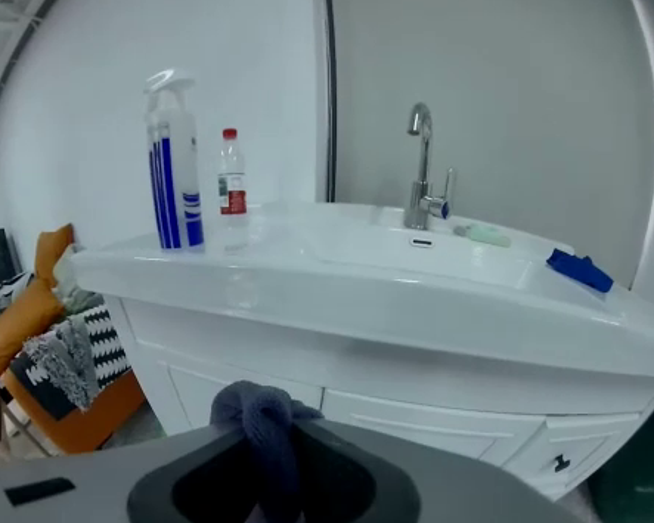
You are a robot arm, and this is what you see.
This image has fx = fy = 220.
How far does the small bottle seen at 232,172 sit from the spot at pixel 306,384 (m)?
Close to 0.451 m.
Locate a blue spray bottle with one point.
170,169
